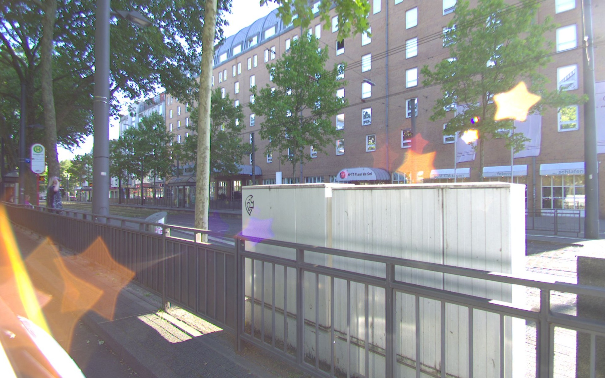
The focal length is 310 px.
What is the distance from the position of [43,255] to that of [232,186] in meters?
42.8

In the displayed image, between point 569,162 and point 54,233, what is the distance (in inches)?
1124

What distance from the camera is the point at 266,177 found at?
4341cm

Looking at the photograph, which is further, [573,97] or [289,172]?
[289,172]

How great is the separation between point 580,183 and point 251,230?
22.7m

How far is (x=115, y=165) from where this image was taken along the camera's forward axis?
45.7 m

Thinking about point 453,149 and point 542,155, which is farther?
point 453,149

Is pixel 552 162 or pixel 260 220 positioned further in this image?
pixel 552 162

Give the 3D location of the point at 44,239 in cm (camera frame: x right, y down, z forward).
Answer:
(-764, 153, 949)

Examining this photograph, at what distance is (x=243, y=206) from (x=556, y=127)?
2720 cm

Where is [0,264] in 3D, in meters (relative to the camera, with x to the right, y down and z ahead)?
(-6.49, 1.63, 6.86)

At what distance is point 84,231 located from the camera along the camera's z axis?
5966 mm

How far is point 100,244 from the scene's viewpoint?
206 inches

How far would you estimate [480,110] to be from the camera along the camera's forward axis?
1285cm

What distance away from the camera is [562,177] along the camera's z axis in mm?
22137

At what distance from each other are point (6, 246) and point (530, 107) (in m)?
19.2

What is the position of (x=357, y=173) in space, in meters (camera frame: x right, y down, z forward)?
(5.67, -1.34, 30.07)

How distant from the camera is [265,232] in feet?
44.2

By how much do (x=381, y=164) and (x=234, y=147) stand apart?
14488 millimetres

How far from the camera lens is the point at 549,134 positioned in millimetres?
22494

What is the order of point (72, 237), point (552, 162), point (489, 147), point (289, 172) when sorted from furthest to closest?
point (289, 172)
point (489, 147)
point (552, 162)
point (72, 237)

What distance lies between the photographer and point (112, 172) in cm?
4387

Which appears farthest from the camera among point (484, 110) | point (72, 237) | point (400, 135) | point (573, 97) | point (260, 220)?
point (400, 135)
